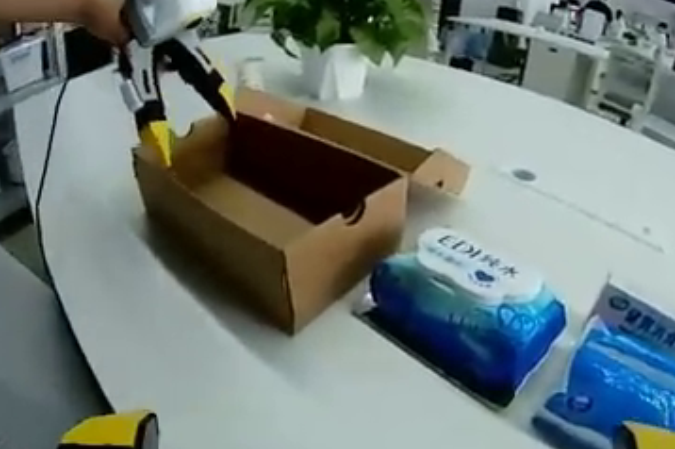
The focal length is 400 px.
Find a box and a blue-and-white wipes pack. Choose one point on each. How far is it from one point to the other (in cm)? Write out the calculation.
Box: at (289, 214), depth ~ 45.1 cm
Blue-and-white wipes pack: at (474, 314), depth ~ 27.5 cm
Gap in the image plane ~ 19.4 cm
Depth gap = 45.1 - 27.5 = 17.6 cm
Total distance = sqrt(gap in the image plane**2 + depth gap**2) = sqrt(19.4**2 + 17.6**2) = 26.2 cm
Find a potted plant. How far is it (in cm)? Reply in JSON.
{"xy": [349, 17], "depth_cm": 68.2}
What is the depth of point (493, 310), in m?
0.27
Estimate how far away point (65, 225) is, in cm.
40.1
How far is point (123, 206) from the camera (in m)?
0.44
